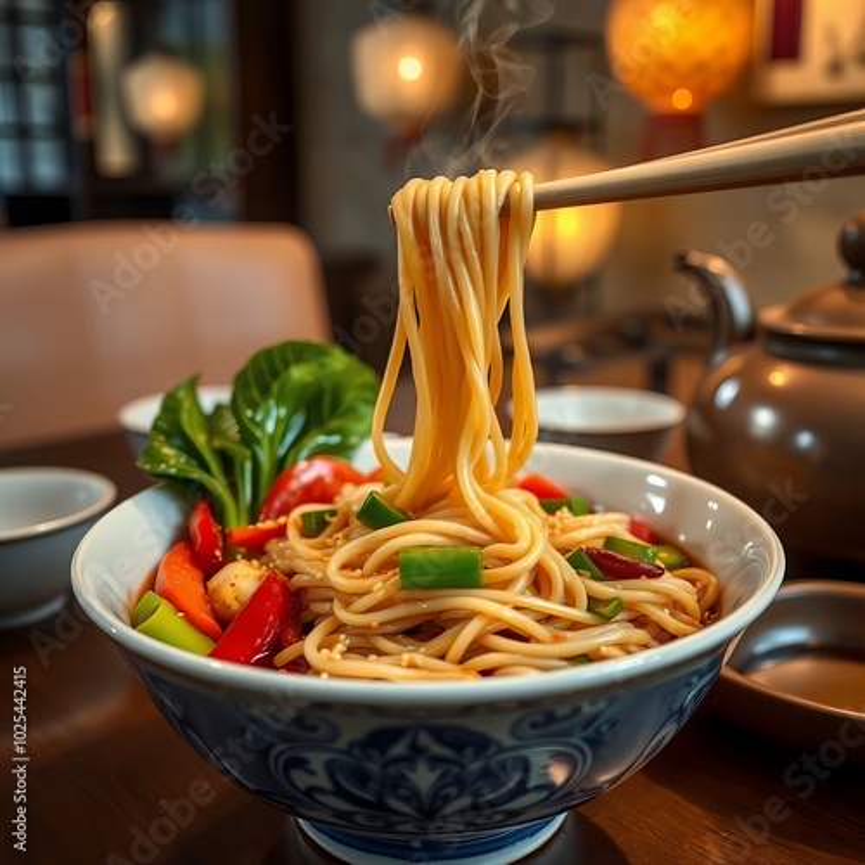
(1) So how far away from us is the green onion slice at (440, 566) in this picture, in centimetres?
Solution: The depth is 40.0 centimetres.
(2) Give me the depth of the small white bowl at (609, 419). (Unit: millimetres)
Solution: The depth is 661 millimetres.
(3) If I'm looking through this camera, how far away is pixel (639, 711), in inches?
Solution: Estimated at 13.9 inches.
